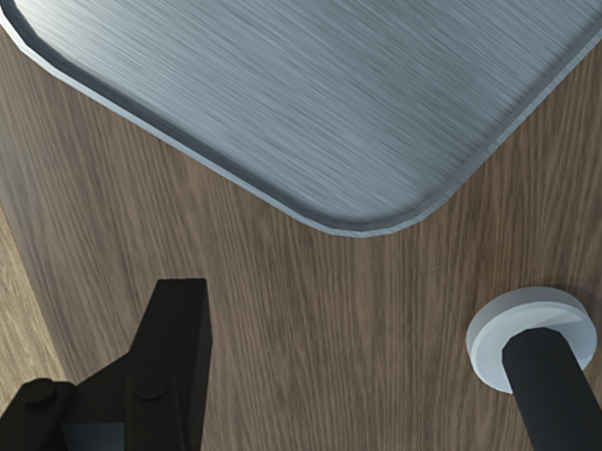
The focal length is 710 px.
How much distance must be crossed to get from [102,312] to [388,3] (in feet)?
0.971

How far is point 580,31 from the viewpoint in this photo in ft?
1.334

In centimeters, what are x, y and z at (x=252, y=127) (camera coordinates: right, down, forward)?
(-3.0, -6.0, 43.5)

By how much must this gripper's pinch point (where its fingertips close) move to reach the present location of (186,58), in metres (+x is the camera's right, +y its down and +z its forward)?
(-0.102, -0.111, 0.285)

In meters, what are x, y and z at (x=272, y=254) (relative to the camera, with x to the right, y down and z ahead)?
(-0.020, 0.020, 0.490)

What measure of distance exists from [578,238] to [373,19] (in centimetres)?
21.3

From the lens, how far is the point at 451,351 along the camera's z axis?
0.542 meters

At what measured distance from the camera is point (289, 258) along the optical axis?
19.39 inches

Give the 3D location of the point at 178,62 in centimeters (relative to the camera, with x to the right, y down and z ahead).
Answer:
(-7.2, -9.5, 41.2)

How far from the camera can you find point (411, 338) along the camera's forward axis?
534mm

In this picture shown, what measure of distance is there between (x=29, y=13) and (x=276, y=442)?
385 millimetres

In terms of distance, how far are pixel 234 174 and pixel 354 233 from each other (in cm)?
8.9

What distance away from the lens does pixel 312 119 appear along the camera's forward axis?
0.433m

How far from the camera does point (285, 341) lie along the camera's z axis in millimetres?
534

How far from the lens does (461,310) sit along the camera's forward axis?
52.0cm

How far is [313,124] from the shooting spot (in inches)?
17.11

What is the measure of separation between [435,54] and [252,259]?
0.184 m

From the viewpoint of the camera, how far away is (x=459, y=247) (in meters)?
0.490

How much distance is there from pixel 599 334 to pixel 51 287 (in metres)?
0.405
